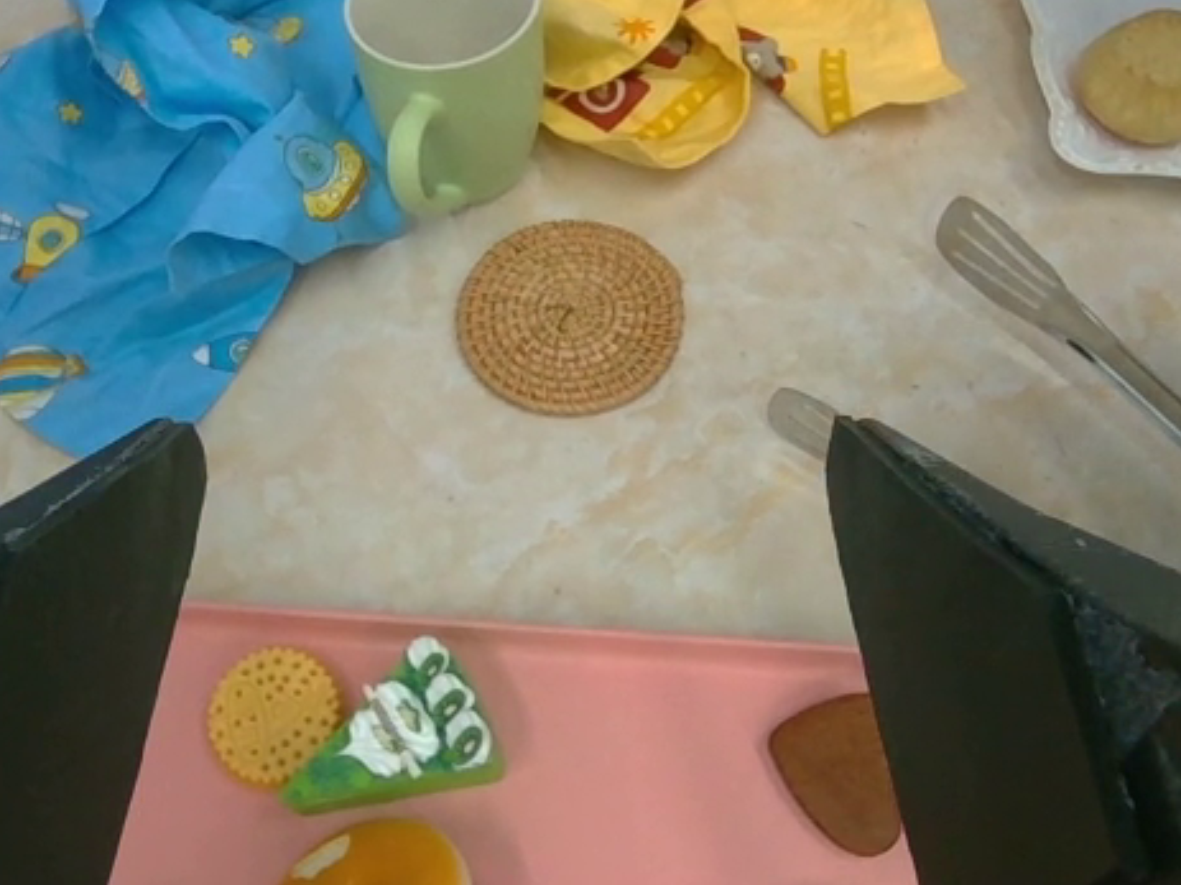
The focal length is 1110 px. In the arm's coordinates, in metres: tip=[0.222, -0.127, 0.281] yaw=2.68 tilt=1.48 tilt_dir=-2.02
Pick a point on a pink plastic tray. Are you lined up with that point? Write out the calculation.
Pink plastic tray: at (638, 819)
Spot straight below the gripper: (570, 821)
Gap right in the picture ≈ 0.023 m
Gap up in the picture ≈ 0.000 m
Picture right, in the arm's axes = (cos(yaw), sin(yaw)) = (cos(2.68), sin(2.68)) = (-0.895, 0.445)
Picture up, in the arm's axes = (-sin(yaw), cos(yaw)) = (-0.445, -0.895)
Move = gap right × picture right + gap up × picture up = 0.023 × (-0.895, 0.445) + 0.000 × (-0.445, -0.895) = (-0.021, 0.010) m
New position = tip + move = (0.222, -0.127) + (-0.021, 0.010) = (0.201, -0.117) m
Distance to move = √((-0.021)² + 0.010²) = 0.023 m
Lined up (within 0.02 m)? 0.023 ≥ 0.02, so no
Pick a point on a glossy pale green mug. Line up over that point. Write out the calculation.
Glossy pale green mug: at (442, 3)
Spot straight below the gripper: (570, 821)
Gap right in the picture ≈ -0.045 m
Gap up in the picture ≈ 0.316 m
Picture right, in the arm's axes = (cos(yaw), sin(yaw)) = (cos(2.68), sin(2.68)) = (-0.895, 0.445)
Picture up, in the arm's axes = (-sin(yaw), cos(yaw)) = (-0.445, -0.895)
Move = gap right × picture right + gap up × picture up = -0.045 × (-0.895, 0.445) + 0.316 × (-0.445, -0.895) = (-0.100, -0.303) m
New position = tip + move = (0.222, -0.127) + (-0.100, -0.303) = (0.122, -0.430) m
Distance to move = √((-0.100)² + (-0.303)²) = 0.319 m
Lined up before the move (within 0.02 m)? 0.319 ≥ 0.02, so no
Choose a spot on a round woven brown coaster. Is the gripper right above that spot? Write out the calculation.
Round woven brown coaster: at (570, 292)
Spot straight below the gripper: (570, 821)
Gap right in the picture ≈ 0.005 m
Gap up in the picture ≈ 0.212 m
Picture right, in the arm's axes = (cos(yaw), sin(yaw)) = (cos(2.68), sin(2.68)) = (-0.895, 0.445)
Picture up, in the arm's axes = (-sin(yaw), cos(yaw)) = (-0.445, -0.895)
Move = gap right × picture right + gap up × picture up = 0.005 × (-0.895, 0.445) + 0.212 × (-0.445, -0.895) = (-0.099, -0.188) m
New position = tip + move = (0.222, -0.127) + (-0.099, -0.188) = (0.123, -0.315) m
Distance to move = √((-0.099)² + (-0.188)²) = 0.212 m
Lined up (within 0.02 m)? 0.212 ≥ 0.02, so no
